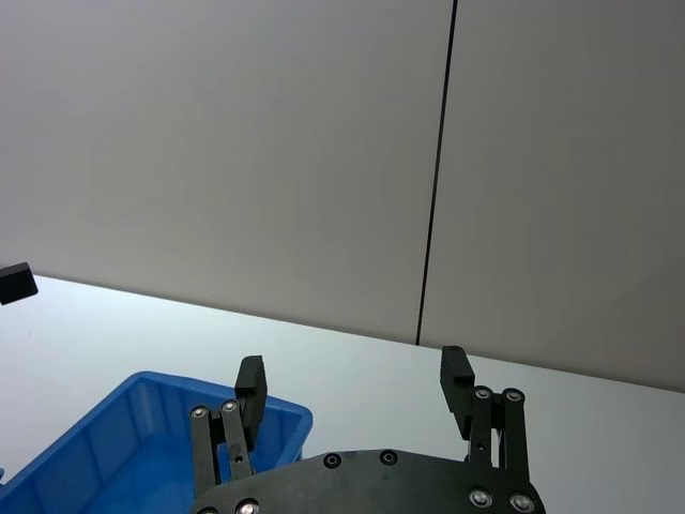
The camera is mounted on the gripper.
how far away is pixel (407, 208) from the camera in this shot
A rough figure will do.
About 51 centimeters.
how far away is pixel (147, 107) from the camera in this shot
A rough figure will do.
About 56 centimeters.
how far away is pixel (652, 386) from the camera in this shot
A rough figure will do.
About 50 centimeters.
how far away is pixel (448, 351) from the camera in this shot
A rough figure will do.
About 16 centimeters.
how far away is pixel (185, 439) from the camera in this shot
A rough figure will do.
About 40 centimeters.
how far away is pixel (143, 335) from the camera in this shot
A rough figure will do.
About 57 centimeters.
